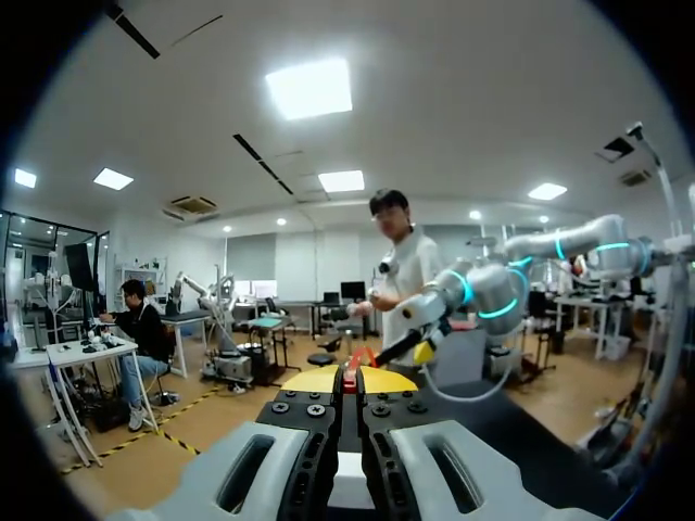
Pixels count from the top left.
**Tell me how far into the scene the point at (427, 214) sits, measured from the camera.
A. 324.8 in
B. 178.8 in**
B

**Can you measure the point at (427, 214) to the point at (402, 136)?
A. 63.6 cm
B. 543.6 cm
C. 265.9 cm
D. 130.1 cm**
C

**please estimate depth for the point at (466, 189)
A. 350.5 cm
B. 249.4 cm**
A

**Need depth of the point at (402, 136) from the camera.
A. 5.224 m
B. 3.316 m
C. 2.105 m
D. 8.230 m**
C

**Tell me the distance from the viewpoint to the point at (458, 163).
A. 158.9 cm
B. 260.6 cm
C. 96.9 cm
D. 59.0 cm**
B

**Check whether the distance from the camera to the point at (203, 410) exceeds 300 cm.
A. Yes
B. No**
B

